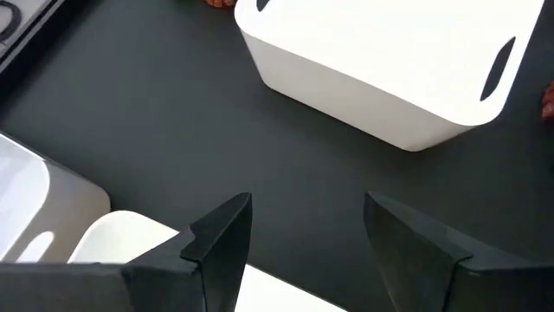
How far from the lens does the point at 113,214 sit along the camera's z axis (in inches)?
6.83

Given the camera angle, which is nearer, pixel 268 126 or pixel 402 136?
pixel 402 136

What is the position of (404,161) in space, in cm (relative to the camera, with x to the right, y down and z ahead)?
(11.5, 0.3, 25.6)

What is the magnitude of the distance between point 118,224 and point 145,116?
0.137 metres

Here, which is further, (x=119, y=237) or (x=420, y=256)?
(x=119, y=237)

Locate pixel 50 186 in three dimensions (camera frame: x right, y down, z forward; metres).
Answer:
(-0.155, 0.019, 0.188)

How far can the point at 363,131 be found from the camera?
26.1cm

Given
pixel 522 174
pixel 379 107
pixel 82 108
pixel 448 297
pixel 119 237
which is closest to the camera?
pixel 448 297

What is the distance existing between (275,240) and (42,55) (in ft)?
1.074

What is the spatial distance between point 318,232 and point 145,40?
27.5 cm

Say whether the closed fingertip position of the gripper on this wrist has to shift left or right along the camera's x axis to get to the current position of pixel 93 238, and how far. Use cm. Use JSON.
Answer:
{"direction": "left", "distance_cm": 12.6}

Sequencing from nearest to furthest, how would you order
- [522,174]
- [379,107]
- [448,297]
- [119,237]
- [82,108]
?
[448,297] → [119,237] → [379,107] → [522,174] → [82,108]

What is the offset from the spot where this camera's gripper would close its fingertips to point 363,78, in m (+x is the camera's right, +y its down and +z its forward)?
(0.047, -0.073, 0.080)

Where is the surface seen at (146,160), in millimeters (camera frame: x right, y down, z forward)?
(-127, 2, 268)

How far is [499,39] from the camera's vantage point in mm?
217

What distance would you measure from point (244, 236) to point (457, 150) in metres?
0.242

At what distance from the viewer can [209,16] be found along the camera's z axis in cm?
31.4

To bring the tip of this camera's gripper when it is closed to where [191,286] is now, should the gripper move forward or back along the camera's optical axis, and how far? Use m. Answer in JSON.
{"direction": "back", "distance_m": 0.055}

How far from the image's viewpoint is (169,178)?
0.262 metres

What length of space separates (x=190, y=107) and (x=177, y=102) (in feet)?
0.050

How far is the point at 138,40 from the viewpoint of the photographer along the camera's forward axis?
310 millimetres

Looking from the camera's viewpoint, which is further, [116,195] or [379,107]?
[116,195]

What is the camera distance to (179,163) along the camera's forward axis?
0.265m

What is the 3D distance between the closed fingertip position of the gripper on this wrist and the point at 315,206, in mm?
142

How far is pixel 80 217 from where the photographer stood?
222 mm

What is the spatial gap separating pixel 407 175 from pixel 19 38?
16.63 inches

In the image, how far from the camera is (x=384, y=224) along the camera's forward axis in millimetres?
86
